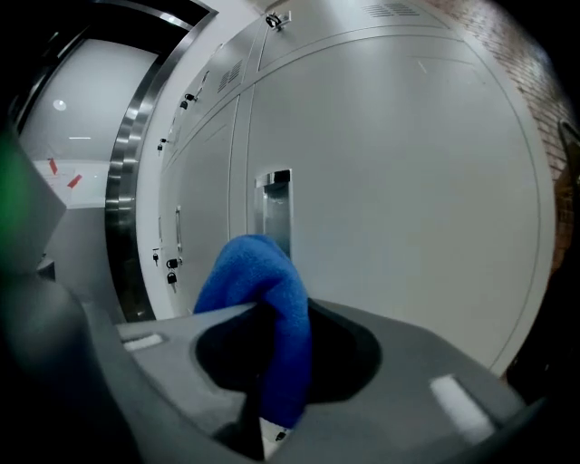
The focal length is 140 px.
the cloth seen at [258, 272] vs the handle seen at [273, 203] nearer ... the cloth
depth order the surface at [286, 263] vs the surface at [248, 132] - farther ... the surface at [248, 132]
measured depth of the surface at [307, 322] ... 3.3 inches
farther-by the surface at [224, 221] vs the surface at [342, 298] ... 2.7 inches
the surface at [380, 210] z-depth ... 3.0 inches
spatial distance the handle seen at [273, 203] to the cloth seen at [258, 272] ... 2.5 inches
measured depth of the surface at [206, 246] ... 7.6 inches
